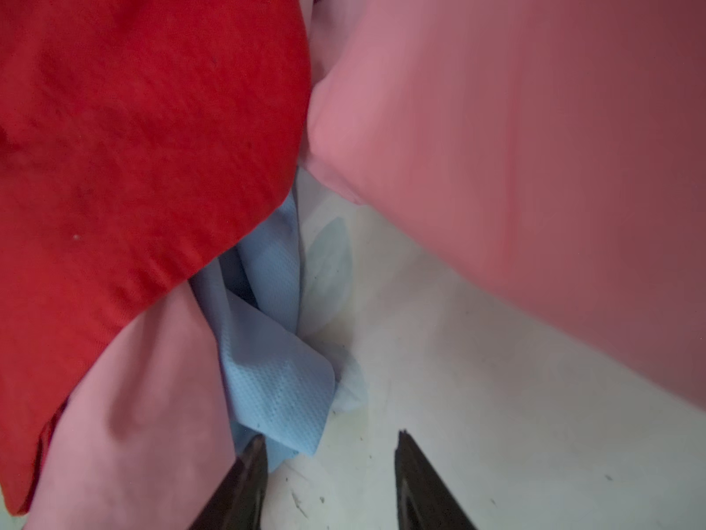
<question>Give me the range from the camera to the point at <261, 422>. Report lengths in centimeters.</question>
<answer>11.5</answer>
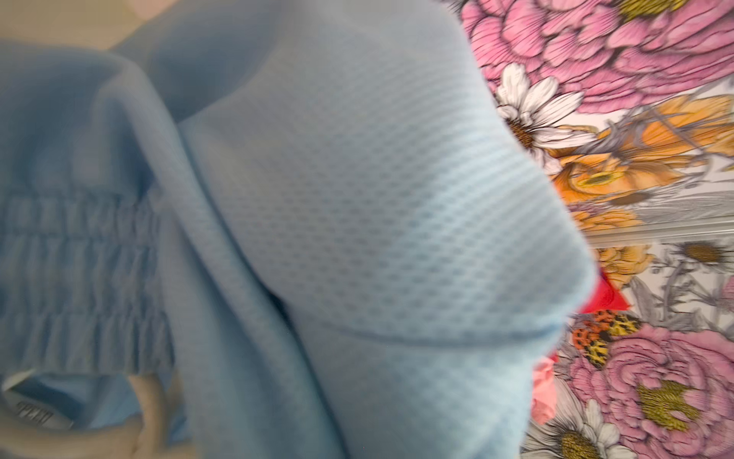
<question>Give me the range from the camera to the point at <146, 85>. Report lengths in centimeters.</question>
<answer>6.8</answer>
